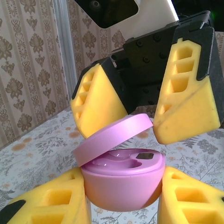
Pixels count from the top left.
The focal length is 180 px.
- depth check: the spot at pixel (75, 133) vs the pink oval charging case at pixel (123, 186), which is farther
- The spot at pixel (75, 133) is the more distant one.
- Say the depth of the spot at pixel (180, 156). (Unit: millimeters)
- 509 mm from the camera.
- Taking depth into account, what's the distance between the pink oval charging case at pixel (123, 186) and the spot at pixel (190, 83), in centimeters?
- Around 6.2 cm, point to point.
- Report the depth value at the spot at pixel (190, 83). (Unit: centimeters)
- 9.4 cm.
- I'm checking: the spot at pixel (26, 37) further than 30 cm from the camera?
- yes
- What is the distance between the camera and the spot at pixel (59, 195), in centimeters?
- About 7.0 cm from the camera.
